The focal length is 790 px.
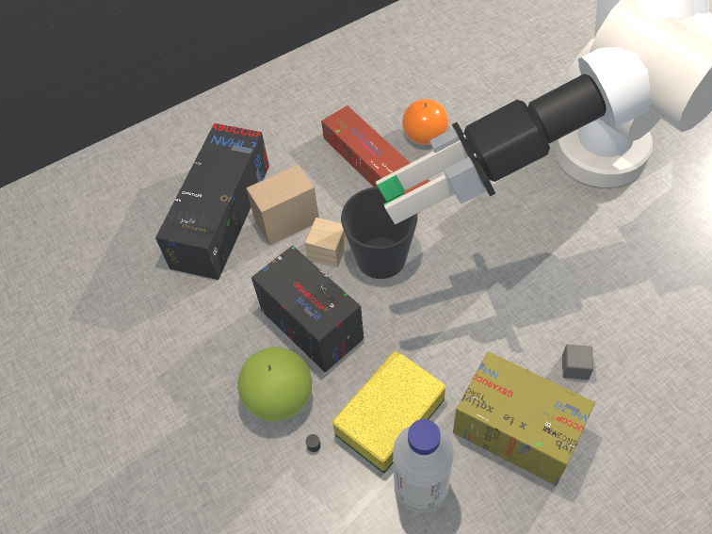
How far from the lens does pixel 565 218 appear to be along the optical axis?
3.396 feet

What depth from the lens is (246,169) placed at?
1.023m

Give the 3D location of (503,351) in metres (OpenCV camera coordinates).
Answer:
(0.175, 0.100, 0.934)

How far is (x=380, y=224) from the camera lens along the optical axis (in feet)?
3.316

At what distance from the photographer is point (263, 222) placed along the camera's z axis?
99.9cm

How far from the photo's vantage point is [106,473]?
0.879 m

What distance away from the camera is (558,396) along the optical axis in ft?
2.712

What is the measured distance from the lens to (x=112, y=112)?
121.4 cm

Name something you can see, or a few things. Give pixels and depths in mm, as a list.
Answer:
- cube (326, 242): 983 mm
- box (283, 203): 985 mm
- block (577, 362): 890 mm

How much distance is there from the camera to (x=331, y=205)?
106.6 centimetres

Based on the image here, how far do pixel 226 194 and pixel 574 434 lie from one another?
0.504m

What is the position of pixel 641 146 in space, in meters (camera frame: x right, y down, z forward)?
(0.381, -0.161, 1.049)

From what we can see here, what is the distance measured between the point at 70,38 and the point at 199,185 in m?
0.295

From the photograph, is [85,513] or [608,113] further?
[85,513]

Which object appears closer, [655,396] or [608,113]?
[608,113]

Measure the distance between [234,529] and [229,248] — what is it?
0.357m

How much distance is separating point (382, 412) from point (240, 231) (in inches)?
13.17

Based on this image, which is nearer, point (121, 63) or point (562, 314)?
point (562, 314)
